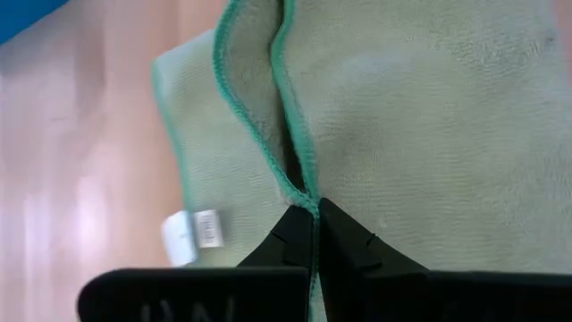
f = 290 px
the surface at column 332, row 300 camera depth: 8.2 cm
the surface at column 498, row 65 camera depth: 14.1 cm
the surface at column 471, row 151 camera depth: 14.4 cm
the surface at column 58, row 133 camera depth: 29.8 cm
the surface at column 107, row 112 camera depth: 26.6 cm
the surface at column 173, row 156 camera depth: 22.7 cm
